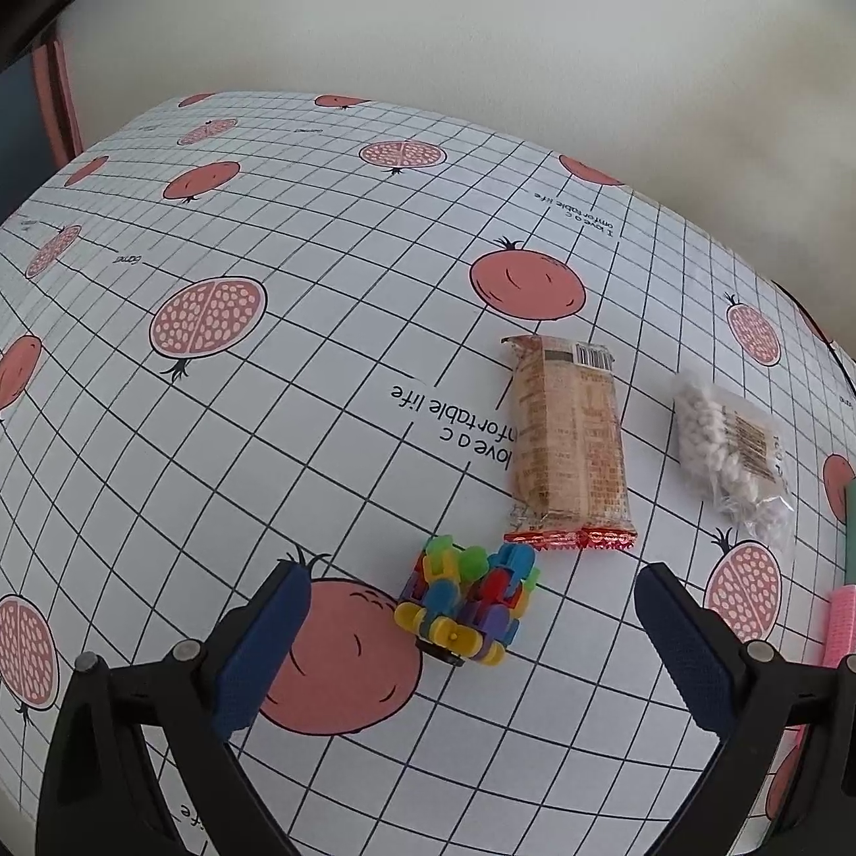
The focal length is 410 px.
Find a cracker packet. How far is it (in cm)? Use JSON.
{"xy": [571, 492], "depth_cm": 14.8}
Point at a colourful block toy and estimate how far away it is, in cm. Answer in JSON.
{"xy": [462, 602], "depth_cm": 11.7}
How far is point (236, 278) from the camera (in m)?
0.19
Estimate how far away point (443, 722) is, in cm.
12.7
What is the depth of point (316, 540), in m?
0.15
